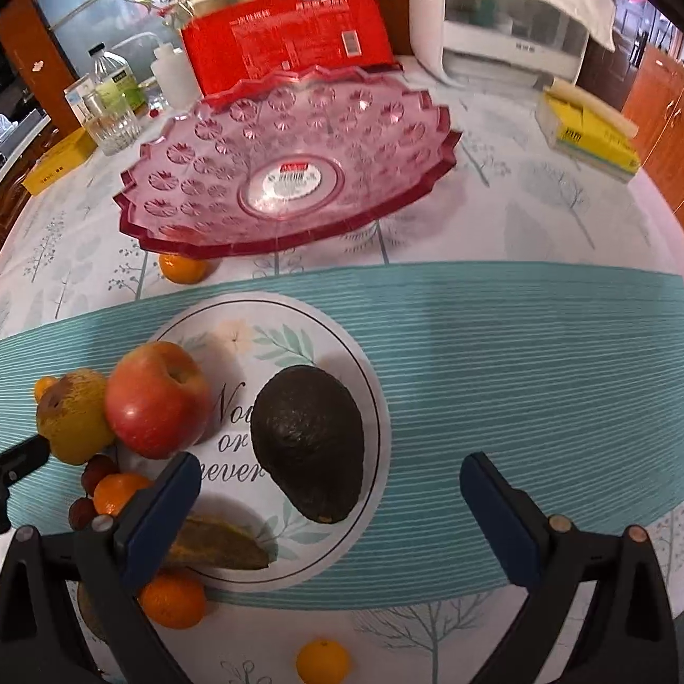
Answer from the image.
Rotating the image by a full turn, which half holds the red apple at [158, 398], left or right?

left

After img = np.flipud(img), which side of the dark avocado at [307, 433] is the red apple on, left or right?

left

